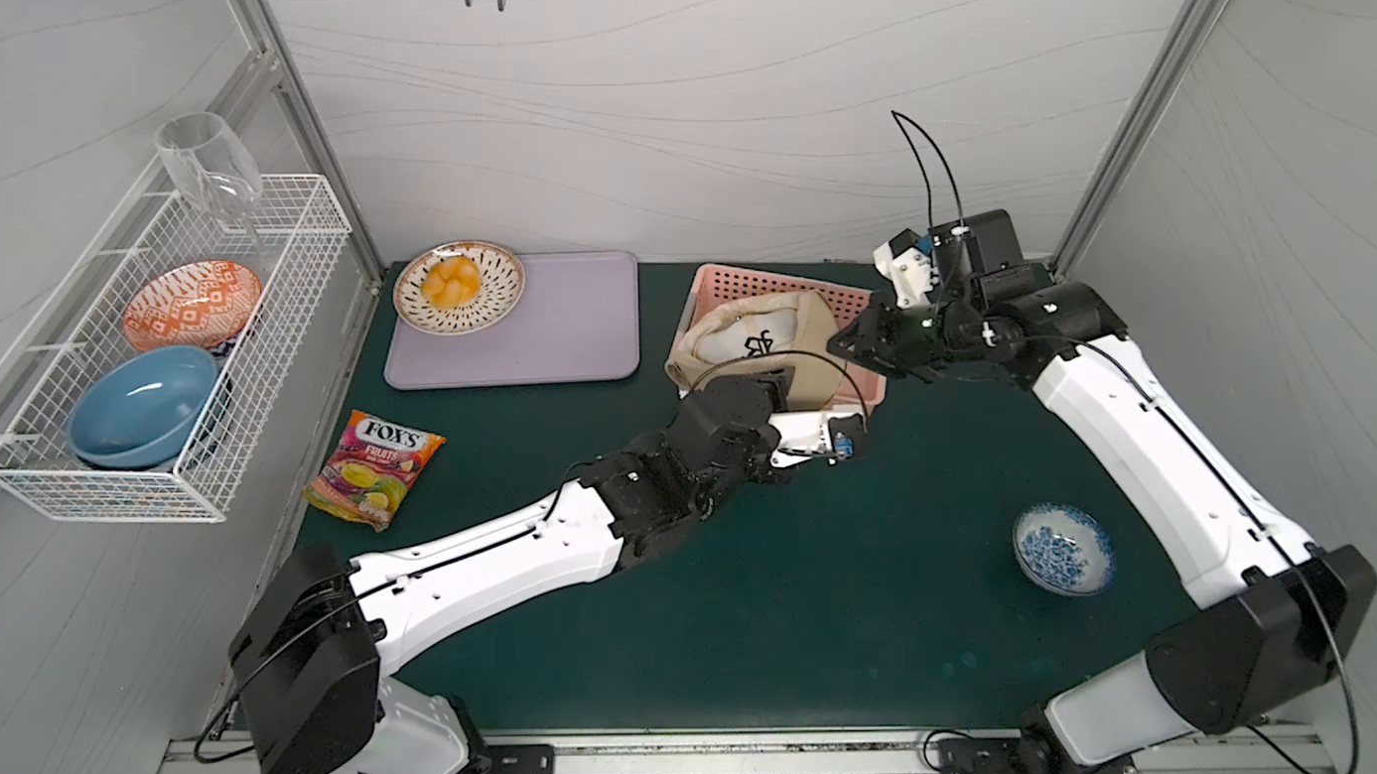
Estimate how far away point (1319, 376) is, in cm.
77.3
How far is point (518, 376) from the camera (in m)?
1.08
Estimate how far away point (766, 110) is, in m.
1.03
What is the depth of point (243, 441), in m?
0.63
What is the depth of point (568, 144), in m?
1.08
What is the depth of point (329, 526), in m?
0.93
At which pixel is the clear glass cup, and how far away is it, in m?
(221, 179), 0.697 m
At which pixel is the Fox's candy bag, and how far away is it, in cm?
(376, 457), 98.2 cm
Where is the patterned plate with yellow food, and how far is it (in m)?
(448, 288), 1.155 m
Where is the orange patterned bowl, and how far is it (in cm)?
(206, 303), 72.8 cm
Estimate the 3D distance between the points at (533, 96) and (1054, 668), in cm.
98.0
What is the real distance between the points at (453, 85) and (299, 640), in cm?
79.2
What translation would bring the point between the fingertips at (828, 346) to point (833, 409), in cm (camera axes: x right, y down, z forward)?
-1.9, 5.4, -12.2
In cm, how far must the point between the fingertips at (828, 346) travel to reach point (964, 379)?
15.7
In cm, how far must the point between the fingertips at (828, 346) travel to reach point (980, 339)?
22.4
